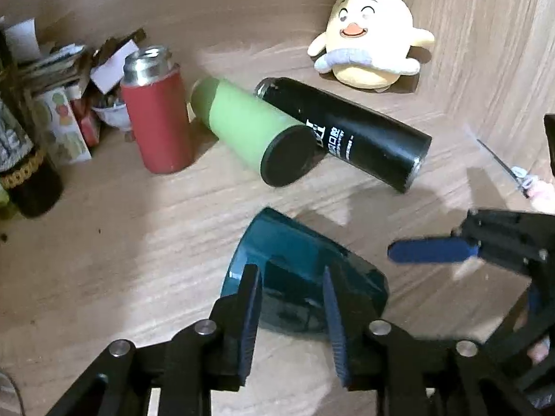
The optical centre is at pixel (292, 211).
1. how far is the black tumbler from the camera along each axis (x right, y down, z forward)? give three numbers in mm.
(72, -60, 269)
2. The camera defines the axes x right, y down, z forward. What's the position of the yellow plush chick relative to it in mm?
(112, -247, 374)
